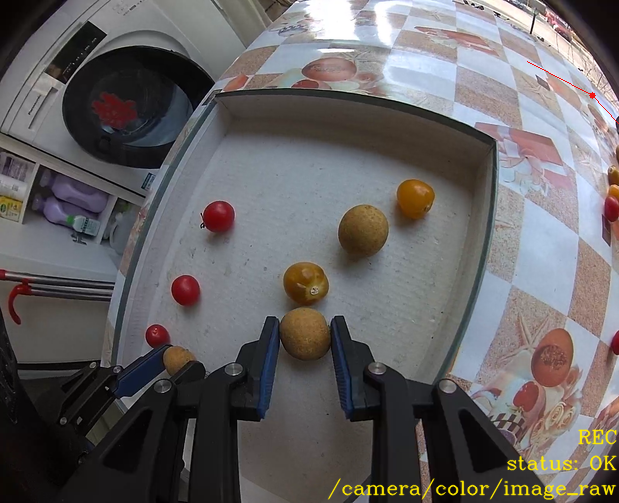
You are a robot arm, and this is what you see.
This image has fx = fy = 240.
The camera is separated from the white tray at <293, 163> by 15.4 cm.
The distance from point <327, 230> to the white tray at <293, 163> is 5.6 cm.
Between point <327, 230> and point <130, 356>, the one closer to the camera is point <327, 230>.
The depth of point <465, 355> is 10.8 cm.
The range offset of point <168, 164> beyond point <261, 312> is 6.4 cm.
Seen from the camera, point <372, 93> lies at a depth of 14.9 cm.
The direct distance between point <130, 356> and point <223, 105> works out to 23.7 cm.
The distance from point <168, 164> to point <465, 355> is 30.4 cm.
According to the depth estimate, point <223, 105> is 15.9 cm from the camera.
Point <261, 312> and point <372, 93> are 18.6 cm apart.
